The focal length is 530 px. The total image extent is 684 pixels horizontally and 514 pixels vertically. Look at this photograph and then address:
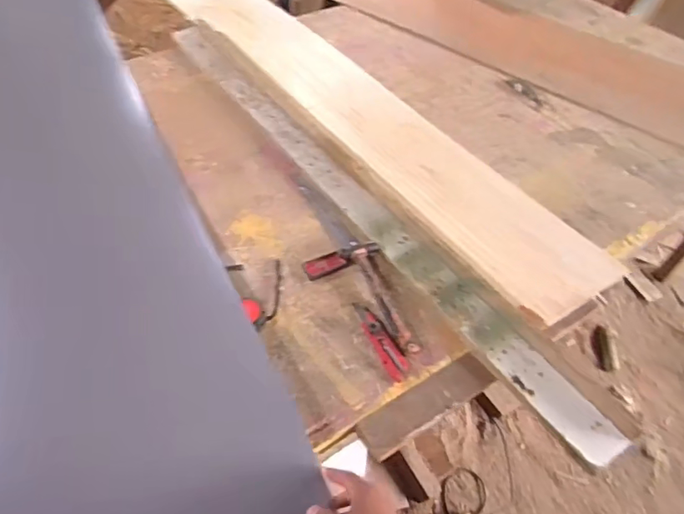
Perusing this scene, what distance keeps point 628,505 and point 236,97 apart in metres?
1.604

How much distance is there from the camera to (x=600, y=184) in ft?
4.101

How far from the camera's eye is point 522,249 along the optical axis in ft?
3.426

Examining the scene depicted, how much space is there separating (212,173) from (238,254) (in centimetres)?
24.9

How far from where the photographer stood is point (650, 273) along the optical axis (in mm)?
2045

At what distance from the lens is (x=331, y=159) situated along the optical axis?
1209mm

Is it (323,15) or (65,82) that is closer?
(65,82)

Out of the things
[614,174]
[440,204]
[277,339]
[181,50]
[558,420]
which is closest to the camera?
[558,420]

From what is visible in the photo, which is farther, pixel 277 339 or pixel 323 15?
pixel 323 15

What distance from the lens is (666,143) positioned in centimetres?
127.9

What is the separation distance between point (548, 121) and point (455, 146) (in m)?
0.314

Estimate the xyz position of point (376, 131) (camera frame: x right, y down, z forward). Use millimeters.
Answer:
(86, -311, 1316)

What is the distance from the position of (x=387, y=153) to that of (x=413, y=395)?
622mm

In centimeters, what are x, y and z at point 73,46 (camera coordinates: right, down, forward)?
(-84.5, -66.4, 167.3)

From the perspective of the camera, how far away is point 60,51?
1646 mm

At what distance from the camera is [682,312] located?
198.8 cm

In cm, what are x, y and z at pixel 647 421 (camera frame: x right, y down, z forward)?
(101.5, 54.7, 176.4)

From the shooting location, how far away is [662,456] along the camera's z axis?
167.7 cm

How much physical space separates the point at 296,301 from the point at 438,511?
931 mm

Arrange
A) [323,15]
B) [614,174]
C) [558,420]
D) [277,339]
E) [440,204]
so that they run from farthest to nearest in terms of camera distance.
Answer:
[323,15]
[614,174]
[440,204]
[277,339]
[558,420]

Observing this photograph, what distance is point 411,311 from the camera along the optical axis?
0.950m

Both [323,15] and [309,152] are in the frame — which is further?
[323,15]

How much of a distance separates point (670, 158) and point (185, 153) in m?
1.144
